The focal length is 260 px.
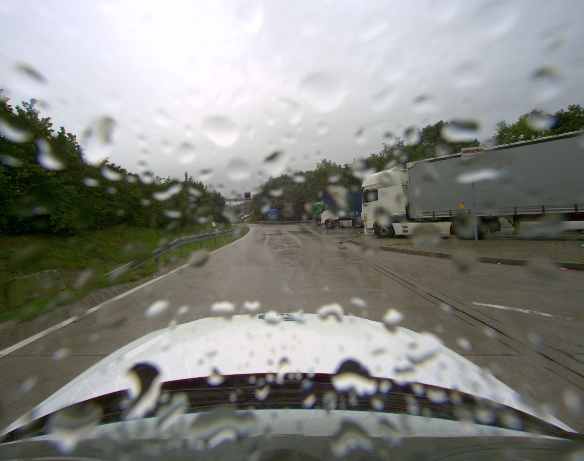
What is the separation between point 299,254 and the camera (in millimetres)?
10630

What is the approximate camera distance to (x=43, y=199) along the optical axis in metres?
8.70

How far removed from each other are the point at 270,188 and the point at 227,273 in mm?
73619

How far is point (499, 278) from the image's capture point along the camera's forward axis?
5994mm

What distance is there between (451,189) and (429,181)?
102 centimetres

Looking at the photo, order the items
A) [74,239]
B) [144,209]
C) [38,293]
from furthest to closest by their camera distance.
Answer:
[144,209]
[74,239]
[38,293]

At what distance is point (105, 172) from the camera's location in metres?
11.0

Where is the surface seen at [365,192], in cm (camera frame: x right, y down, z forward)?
(419, -219, 1515)

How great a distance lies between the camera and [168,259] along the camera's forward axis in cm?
945

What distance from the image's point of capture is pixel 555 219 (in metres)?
10.8

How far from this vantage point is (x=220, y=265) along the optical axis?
815 centimetres

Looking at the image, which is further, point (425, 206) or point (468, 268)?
point (425, 206)

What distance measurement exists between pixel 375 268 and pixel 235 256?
17.5 feet

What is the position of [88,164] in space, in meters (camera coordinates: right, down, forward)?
(-8.92, -2.84, 10.63)

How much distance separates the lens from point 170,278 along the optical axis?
6.49 metres

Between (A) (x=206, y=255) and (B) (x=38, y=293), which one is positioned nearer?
(B) (x=38, y=293)

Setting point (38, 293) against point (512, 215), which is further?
point (512, 215)

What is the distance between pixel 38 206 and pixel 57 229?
986 mm

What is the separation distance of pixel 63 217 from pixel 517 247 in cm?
1520

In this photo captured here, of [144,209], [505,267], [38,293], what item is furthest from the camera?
[144,209]

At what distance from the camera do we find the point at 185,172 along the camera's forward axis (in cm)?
2270

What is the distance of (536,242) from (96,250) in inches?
624

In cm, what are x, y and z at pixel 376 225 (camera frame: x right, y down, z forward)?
(488, -31, 1556)
